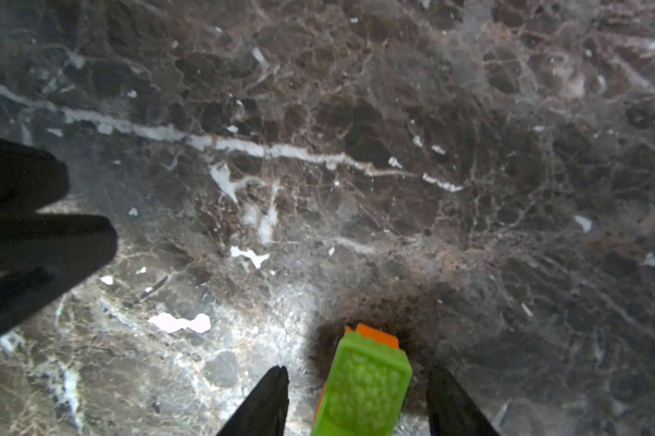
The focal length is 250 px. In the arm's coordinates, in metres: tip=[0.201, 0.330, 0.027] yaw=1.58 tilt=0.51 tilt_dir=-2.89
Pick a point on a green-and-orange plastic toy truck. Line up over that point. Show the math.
Green-and-orange plastic toy truck: pixel (361, 390)
Where the gripper would land: (354, 375)
Error right in the picture ≈ 0.003 m
Error up in the picture ≈ 0.001 m
Picture right, in the arm's axes = (cos(yaw), sin(yaw)) = (cos(1.58), sin(1.58)) = (-0.009, 1.000)
Picture up, in the arm's axes = (-sin(yaw), cos(yaw)) = (-1.000, -0.009)
Move = error right * picture right + error up * picture up = 0.003 * (-0.009, 1.000) + 0.001 * (-1.000, -0.009) = (-0.001, 0.003) m
Goal = tip + move = (0.201, 0.330) + (-0.001, 0.003) = (0.200, 0.333) m
Length of the move = sqrt((-0.001)^2 + 0.003^2) = 0.003 m
Lined up already (within 0.02 m)? 0.003 < 0.02, so yes
